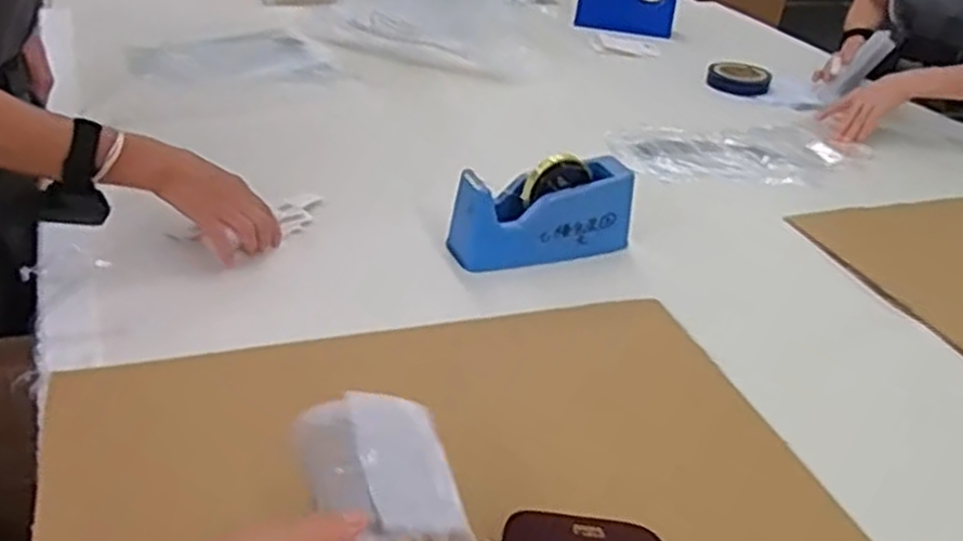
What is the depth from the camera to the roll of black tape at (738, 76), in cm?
147.9
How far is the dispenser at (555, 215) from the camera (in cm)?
92.7
